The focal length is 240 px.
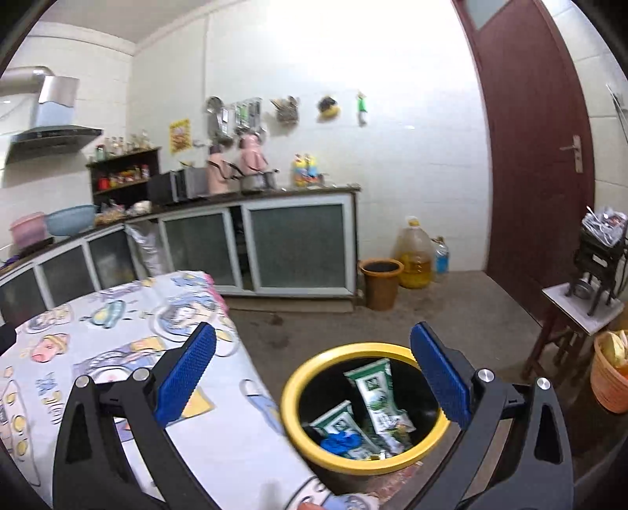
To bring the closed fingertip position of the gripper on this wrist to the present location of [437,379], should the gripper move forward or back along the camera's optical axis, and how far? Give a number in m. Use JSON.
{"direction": "back", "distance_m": 0.050}

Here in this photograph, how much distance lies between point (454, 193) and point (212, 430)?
78.41 inches

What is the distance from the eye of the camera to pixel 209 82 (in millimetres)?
1594

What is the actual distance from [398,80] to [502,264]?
1632 mm

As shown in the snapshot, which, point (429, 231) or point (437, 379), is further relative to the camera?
point (429, 231)

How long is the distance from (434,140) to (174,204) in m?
2.017

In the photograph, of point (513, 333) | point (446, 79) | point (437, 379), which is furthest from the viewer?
point (446, 79)

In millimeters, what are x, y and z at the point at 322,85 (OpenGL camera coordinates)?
(67, 1296, -1521)

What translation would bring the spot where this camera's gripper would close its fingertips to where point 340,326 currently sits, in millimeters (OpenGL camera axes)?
(150, -372, -1187)

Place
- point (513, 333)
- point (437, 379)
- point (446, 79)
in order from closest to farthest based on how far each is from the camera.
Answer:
point (437, 379), point (513, 333), point (446, 79)

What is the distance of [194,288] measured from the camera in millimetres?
646

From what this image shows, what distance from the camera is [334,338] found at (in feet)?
3.992

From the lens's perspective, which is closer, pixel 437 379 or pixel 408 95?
pixel 437 379

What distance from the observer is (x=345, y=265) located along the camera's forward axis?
1347 millimetres

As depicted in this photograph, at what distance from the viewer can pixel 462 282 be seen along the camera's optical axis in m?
1.619

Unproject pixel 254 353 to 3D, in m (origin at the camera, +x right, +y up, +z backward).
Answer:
(-0.304, -0.506, -1.135)

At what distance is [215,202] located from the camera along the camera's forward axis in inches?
53.42

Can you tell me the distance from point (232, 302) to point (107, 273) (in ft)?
3.557

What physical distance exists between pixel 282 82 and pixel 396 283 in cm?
172.4

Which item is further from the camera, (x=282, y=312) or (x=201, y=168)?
(x=201, y=168)

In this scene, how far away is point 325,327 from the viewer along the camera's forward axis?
4.324 ft

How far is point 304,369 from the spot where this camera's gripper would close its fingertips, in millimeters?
318

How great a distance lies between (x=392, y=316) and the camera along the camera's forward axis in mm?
1355

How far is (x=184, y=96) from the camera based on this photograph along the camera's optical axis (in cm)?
165.7

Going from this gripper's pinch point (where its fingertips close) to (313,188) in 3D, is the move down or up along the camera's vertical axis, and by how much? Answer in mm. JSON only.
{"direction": "up", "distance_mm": 414}

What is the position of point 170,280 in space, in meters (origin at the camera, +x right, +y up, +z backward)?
(-0.476, -0.086, -0.698)

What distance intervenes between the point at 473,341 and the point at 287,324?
1.065m
